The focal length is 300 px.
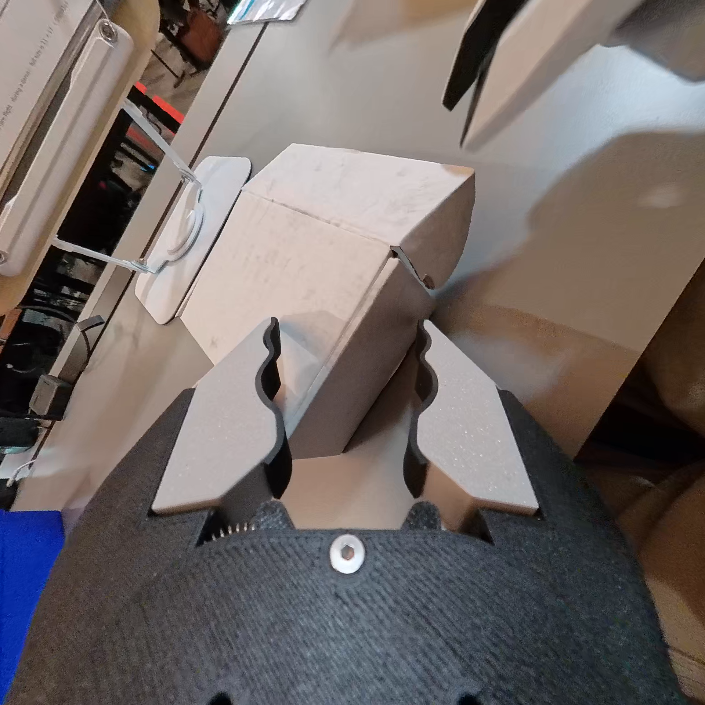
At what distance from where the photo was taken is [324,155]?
182mm

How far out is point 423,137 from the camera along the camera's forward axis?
0.687 ft

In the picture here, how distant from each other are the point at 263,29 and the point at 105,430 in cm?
62.8

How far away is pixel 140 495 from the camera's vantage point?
0.063 m

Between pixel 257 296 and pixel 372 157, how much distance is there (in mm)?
98

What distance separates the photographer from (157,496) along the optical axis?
0.205 ft

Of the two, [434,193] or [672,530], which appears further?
[672,530]

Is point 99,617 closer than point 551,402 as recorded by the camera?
Yes

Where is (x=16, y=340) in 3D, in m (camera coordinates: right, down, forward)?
(-1.550, -0.057, 1.364)

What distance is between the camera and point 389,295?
13.0 cm

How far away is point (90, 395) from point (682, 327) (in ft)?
2.091

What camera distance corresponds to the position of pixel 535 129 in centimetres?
16.4

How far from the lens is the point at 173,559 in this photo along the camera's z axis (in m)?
0.053

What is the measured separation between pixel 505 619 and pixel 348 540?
0.083 ft

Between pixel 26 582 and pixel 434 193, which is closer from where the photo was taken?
pixel 434 193

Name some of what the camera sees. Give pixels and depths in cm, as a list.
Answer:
- closed white mailer box (305,259): 15.2 cm
- grey table (343,95): 28.2 cm

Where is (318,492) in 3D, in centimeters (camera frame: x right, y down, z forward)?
(-2.0, 8.4, 17.6)

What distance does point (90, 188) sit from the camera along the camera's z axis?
1.638 meters
